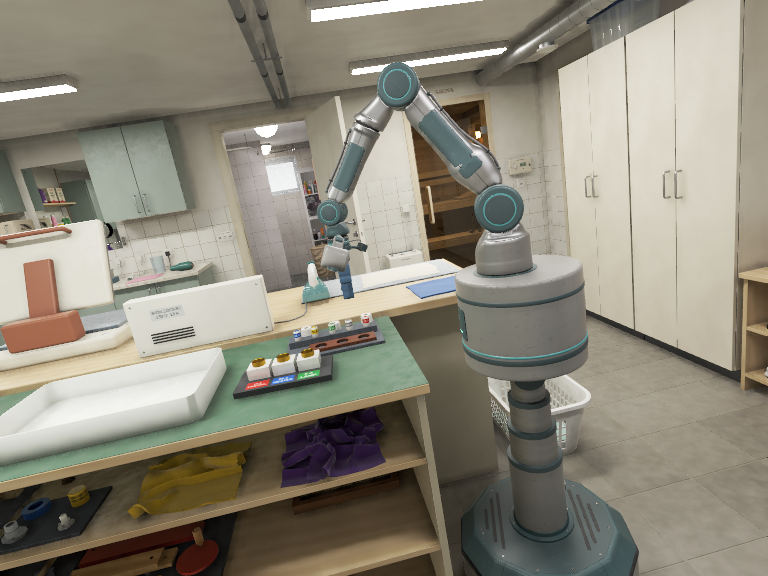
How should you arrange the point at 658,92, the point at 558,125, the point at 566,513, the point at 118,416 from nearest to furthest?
the point at 118,416
the point at 566,513
the point at 658,92
the point at 558,125

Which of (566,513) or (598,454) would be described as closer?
(566,513)

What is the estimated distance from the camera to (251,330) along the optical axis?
1.529 m

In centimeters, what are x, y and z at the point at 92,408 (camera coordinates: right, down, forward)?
(-79.5, 32.9, 118.2)

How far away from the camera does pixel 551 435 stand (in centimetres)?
126.0

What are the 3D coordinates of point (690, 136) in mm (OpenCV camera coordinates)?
(1553, -768, 2195)

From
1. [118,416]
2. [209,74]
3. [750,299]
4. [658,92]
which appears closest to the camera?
[118,416]

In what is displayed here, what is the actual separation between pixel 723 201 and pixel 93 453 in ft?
8.723

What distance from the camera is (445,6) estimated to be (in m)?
2.419

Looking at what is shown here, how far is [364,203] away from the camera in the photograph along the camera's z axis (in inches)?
167.33

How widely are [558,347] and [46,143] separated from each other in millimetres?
4484

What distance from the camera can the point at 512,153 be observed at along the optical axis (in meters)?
4.375

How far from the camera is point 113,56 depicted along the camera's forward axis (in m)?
2.311

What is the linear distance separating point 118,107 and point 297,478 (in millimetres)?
3409

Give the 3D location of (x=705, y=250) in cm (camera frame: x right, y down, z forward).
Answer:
(166.3, -19.4, 224.2)

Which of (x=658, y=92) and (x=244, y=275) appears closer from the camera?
(x=658, y=92)

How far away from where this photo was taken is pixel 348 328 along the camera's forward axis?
1.375 m

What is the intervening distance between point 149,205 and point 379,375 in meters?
3.400

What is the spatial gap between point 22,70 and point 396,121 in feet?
9.121

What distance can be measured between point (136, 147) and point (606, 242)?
3.736m

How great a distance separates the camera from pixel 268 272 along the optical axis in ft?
21.918

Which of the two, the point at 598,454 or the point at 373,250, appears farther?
the point at 373,250

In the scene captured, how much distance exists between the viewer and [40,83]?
2425 mm
